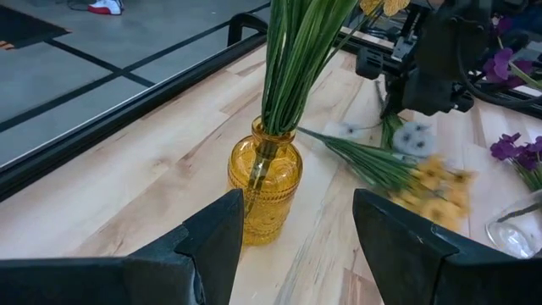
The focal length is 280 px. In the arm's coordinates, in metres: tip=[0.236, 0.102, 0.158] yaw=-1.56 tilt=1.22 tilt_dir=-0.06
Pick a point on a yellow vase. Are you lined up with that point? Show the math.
Yellow vase: at (266, 163)
Spot straight below the gripper: below the picture
Offset right in the picture ~ -0.005 m
Offset up in the picture ~ 0.089 m
Picture right, in the arm's axes = (cos(yaw), sin(yaw)) = (cos(-1.56), sin(-1.56)) = (0.011, -1.000)
Picture up, in the arm's axes = (-sin(yaw), cos(yaw)) = (1.000, 0.011)
Move = offset right * picture right + offset up * picture up = -0.005 * (0.011, -1.000) + 0.089 * (1.000, 0.011) = (0.089, 0.006) m
Goal = tip + move = (0.236, 0.102) + (0.089, 0.006) = (0.325, 0.108) m
Distance to move = sqrt(0.089**2 + 0.006**2) = 0.089 m
Lined up (within 0.02 m)? 0.089 >= 0.02, so no
